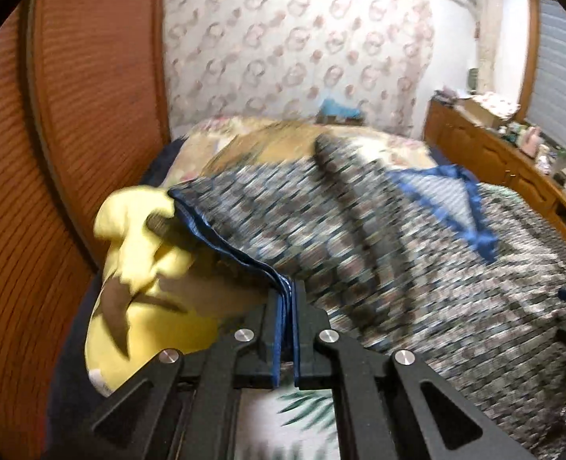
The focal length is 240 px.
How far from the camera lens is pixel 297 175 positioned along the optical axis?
0.236 metres

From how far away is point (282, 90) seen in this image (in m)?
1.763

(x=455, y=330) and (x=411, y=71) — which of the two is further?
(x=411, y=71)

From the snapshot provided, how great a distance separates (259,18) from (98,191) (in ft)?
5.622

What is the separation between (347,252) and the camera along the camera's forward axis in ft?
0.601

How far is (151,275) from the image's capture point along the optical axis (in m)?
0.282

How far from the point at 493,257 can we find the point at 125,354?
488 millimetres

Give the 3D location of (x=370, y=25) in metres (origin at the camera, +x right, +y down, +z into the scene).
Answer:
(0.688, -1.624, 1.324)

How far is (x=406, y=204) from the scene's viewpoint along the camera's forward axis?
30.2 centimetres

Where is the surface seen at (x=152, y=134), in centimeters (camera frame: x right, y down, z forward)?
(-59.3, -42.9, 92.1)

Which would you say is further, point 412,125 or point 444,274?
point 412,125

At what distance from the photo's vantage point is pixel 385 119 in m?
1.870

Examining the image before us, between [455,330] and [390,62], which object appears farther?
[390,62]

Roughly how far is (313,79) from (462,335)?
2.027 m

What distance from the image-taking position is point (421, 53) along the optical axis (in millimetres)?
1406

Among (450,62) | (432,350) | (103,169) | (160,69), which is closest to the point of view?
(432,350)

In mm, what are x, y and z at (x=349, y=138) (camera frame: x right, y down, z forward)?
(360, -492, 1216)

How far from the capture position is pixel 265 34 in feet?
4.692

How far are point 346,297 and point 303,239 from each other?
0.055 meters

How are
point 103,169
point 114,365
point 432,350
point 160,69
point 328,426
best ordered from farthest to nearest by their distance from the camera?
1. point 160,69
2. point 103,169
3. point 114,365
4. point 432,350
5. point 328,426

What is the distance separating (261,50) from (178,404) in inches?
81.61

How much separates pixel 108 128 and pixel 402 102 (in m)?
2.142

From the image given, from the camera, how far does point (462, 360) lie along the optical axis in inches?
5.83
